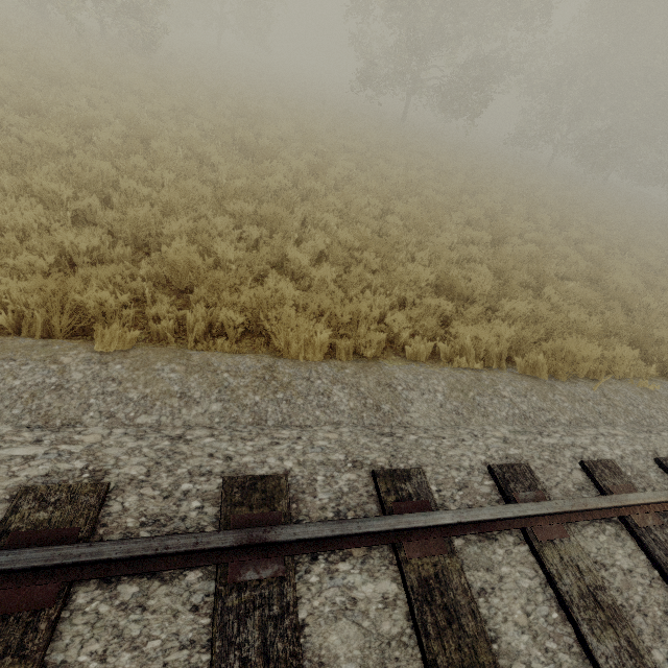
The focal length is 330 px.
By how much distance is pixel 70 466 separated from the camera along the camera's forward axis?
2332mm

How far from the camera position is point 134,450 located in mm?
2551

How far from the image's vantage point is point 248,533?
6.88ft

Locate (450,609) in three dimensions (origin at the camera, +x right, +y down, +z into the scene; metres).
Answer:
(0.78, 1.84, 2.23)

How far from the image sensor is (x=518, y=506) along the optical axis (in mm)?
2748

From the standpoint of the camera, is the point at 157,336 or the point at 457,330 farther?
the point at 457,330

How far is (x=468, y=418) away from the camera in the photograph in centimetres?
392

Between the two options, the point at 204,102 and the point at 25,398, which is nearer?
the point at 25,398

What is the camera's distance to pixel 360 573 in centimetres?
229

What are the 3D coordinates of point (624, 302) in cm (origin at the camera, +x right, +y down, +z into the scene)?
(792, -87, 910)

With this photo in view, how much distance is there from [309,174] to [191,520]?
34.5 ft

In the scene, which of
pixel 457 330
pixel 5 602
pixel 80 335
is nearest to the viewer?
pixel 5 602

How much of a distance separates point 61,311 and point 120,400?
5.95 ft

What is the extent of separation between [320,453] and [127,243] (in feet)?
16.2

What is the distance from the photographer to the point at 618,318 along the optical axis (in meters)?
7.13

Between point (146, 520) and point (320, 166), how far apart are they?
408 inches

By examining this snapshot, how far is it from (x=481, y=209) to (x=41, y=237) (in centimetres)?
1317

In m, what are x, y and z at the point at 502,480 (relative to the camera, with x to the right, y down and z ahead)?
(1.58, 1.37, 3.12)

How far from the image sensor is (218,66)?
2494 centimetres

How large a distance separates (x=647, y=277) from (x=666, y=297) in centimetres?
155

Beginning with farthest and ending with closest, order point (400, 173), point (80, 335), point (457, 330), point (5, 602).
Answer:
point (400, 173) → point (457, 330) → point (80, 335) → point (5, 602)

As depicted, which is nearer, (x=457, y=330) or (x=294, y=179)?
(x=457, y=330)

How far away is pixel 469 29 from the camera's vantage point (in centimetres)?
2680
